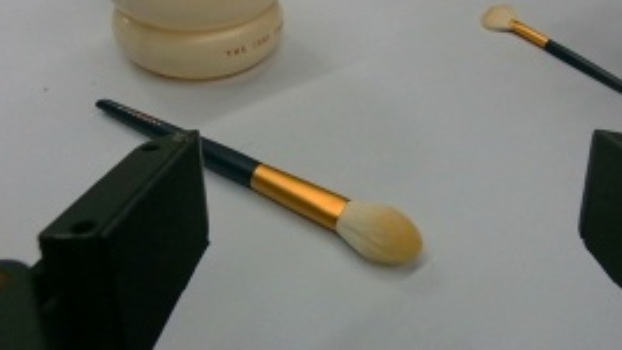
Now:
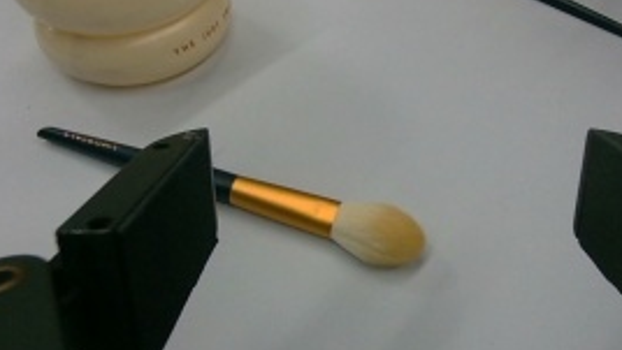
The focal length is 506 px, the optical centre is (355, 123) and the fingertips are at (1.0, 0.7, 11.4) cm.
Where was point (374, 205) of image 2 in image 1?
[380, 206]
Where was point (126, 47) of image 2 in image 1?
[186, 43]
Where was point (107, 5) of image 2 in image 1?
[178, 2]
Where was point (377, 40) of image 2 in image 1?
[409, 74]
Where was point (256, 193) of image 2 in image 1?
[275, 181]
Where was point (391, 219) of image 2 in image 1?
[392, 219]
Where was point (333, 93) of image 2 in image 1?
[361, 112]
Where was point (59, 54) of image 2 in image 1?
[128, 42]
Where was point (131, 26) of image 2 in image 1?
[193, 24]
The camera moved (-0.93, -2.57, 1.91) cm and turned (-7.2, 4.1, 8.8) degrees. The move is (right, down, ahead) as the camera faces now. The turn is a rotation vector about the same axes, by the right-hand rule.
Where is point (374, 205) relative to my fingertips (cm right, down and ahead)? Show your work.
Match in image 1: (380, 206)
Lens distortion: small
Without the rotation = (380, 206) rotated by (7.2, -4.1, -8.8) degrees = (351, 140)
Parallax in y = 140 − 205 = -65 px
Pixels from centre = 140 − 123 = 17 px
Depth = (focal length × move down − pixels from centre × move ahead) / parallax = (506 × (-2.57) − 17 × 1.91) / (-65) = (-1300.42 − 32.47) / (-65) = -1332.89 / (-65) = 20.5 cm
Right of the camera = (x − centre x) × depth / focal length = (374 − 355) × 20.5 / 506 = 0.8 cm
Down from the camera = (y − centre y) × depth / focal length = (205 − 123) × 20.5 / 506 = 3.3 cm
Offset = (right, down, depth) − fingertips = (0.8, 3.3, 20.5) − (1.0, 0.7, 11.4) = (-0.2, 2.6, 9.1) cm
If I closed now, would that point be between the fingertips? no
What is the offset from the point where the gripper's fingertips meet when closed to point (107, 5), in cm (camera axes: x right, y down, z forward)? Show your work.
Match in image 1: (178, 2)
Lens distortion: small
Without the rotation = (178, 2) rotated by (7.2, -4.1, -8.8) degrees = (106, -38)
Parallax in y = -38 − 5 = -43 px
Pixels from centre = -38 − 123 = -161 px
Depth = (focal length × move down − pixels from centre × move ahead) / parallax = (506 × (-2.57) − (-161) × 1.91) / (-43) = (-1300.42 − (-307.51)) / (-43) = -992.91 / (-43) = 23.1 cm
Right of the camera = (x − centre x) × depth / focal length = (107 − 355) × 23.1 / 506 = -11.3 cm
Down from the camera = (y − centre y) × depth / focal length = (5 − 123) × 23.1 / 506 = -5.4 cm
Offset = (right, down, depth) − fingertips = (-11.3, -5.4, 23.1) − (1.0, 0.7, 11.4) = (-12.3, -6.1, 11.7) cm
If I closed now, would that point be between the fingertips? no
